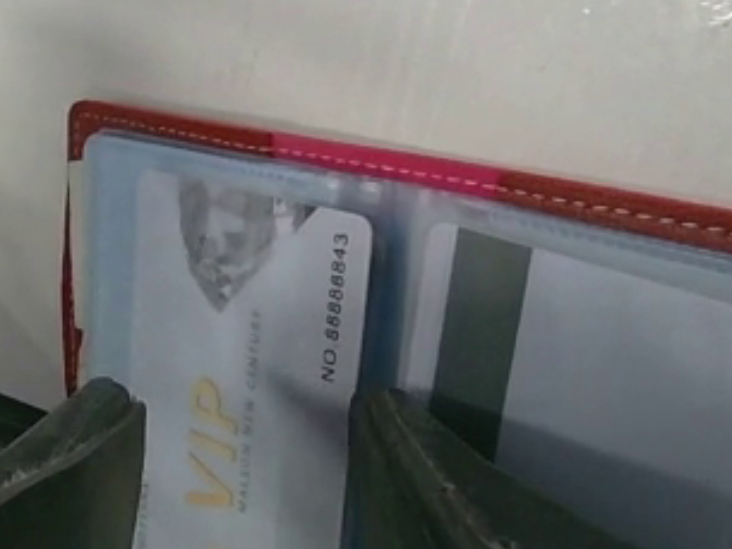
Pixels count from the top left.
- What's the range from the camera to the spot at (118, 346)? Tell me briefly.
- The camera is 18.7cm from the spot at (118, 346).
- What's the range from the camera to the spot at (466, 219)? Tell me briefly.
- The camera is 14.1cm from the spot at (466, 219).
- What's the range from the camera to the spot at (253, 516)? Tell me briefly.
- The camera is 17.3cm from the spot at (253, 516).
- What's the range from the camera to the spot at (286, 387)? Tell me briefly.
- The camera is 16.4cm from the spot at (286, 387).
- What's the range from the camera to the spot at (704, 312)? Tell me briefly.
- The camera is 12.1cm from the spot at (704, 312).
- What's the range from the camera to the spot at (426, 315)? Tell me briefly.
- The camera is 14.5cm from the spot at (426, 315).
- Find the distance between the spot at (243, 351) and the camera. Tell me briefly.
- Depth: 16.9cm.
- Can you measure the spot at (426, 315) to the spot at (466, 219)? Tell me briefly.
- Around 1.6cm, point to point.
